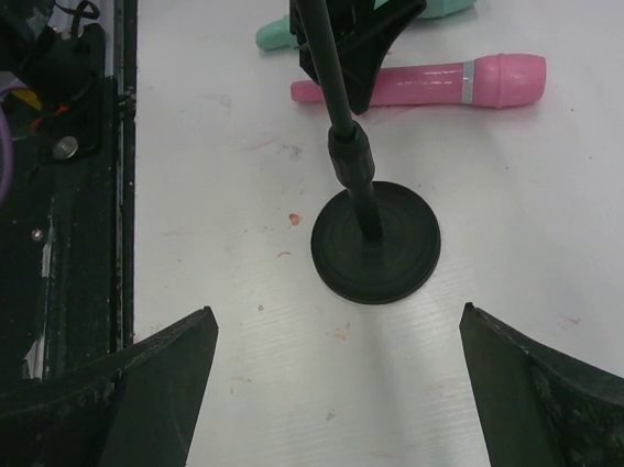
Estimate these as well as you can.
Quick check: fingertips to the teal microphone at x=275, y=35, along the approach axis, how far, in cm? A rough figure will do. About 40 cm, forward only.
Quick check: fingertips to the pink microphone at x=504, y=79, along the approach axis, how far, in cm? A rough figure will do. About 28 cm, forward only.
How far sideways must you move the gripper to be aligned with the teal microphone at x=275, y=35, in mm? It comes to 75 mm to the left.
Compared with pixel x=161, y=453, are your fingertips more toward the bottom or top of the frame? The fingertips are closer to the top edge than pixel x=161, y=453.
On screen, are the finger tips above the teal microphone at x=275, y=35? No.
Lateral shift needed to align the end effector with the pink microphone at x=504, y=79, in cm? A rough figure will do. Just about 14 cm to the right.
